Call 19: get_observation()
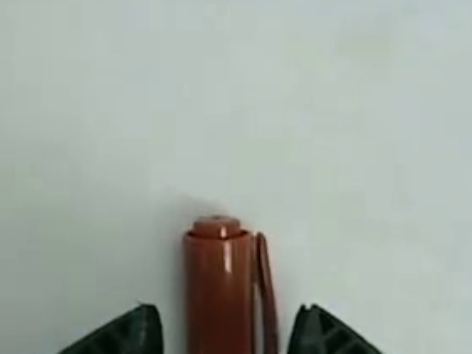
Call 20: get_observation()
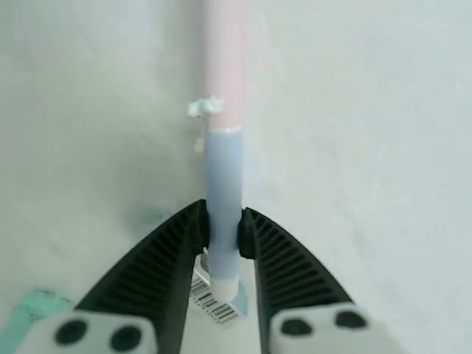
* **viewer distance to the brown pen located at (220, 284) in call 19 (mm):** 133
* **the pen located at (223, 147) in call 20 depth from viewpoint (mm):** 121
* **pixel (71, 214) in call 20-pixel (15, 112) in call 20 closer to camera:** pixel (15, 112) in call 20
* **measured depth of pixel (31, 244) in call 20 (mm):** 160
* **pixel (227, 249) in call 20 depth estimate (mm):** 138
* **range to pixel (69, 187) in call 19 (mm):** 138
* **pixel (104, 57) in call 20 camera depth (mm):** 123
